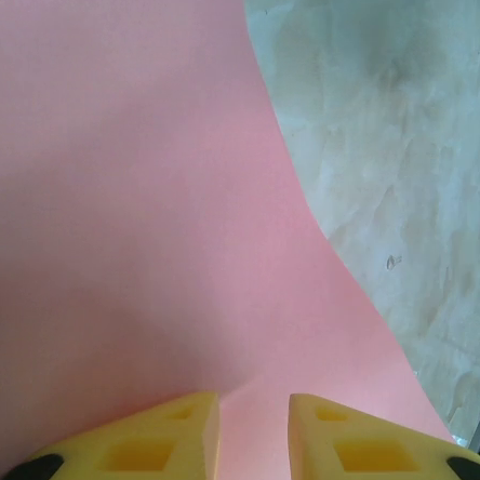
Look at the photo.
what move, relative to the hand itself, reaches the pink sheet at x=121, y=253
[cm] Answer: left by 2.4 cm / up by 3.9 cm / forward by 0.0 cm
